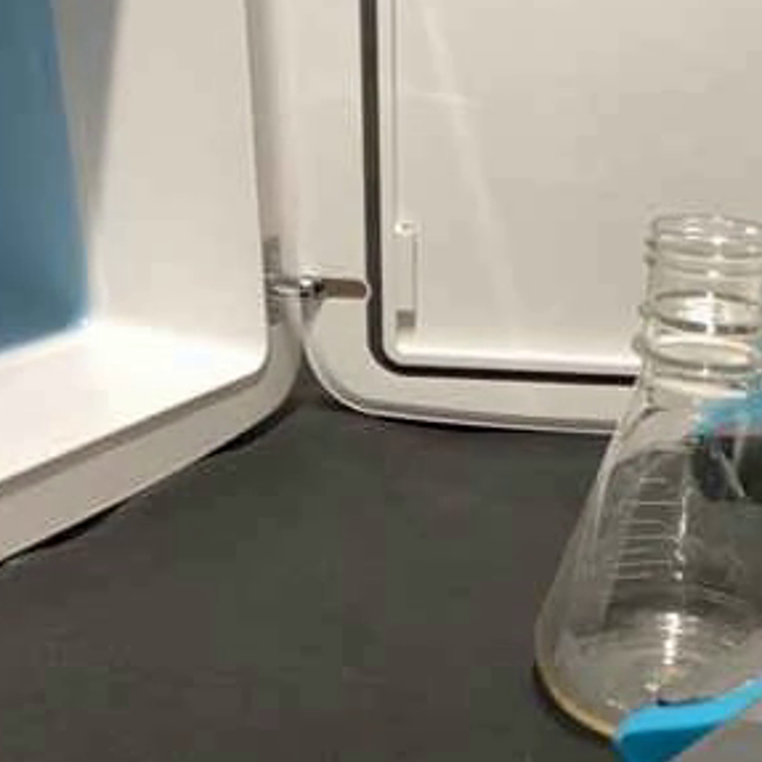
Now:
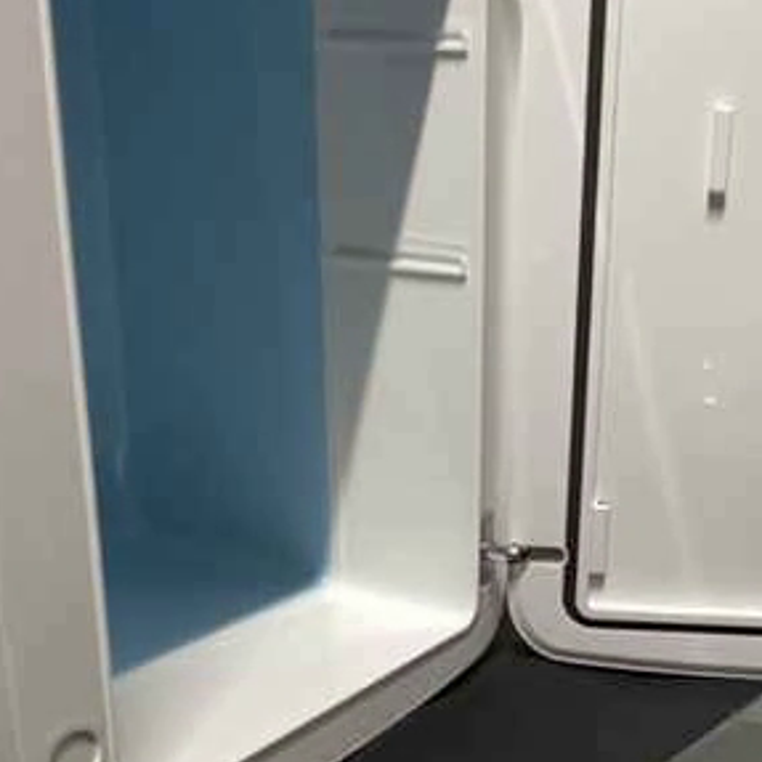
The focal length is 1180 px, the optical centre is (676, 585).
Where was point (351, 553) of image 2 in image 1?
[112, 286]
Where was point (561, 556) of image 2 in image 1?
[362, 291]
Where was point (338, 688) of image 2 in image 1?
[97, 427]
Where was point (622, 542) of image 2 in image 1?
[432, 275]
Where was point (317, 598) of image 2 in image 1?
[75, 339]
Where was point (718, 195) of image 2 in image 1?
out of view
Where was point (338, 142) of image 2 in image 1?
out of view
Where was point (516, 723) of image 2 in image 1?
[319, 473]
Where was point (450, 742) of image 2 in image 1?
[240, 491]
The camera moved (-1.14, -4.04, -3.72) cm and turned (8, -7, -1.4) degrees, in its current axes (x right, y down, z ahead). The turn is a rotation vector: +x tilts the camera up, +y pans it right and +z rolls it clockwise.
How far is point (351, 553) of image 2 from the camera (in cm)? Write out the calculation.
In image 1: (112, 286)
Lens distortion: too large to triangulate
Estimated depth ≈ 56.9 cm
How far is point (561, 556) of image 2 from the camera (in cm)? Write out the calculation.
In image 1: (362, 291)
Lens distortion: small
Corrected for the turn = (362, 291) rotated by (-8, 7, 1.4) degrees = (523, 461)
Disparity in y = 461 - 556 = -95 px
Pixels from centre = 461 - 585 = -124 px
Depth = (focal length * move down - pixels from centre * move ahead) / disparity = (1180 * (-4.04) - (-124) * (-3.72)) / (-95) = (-4767.2 - 461.28) / (-95) = -5228.48 / (-95) = 55.0 cm
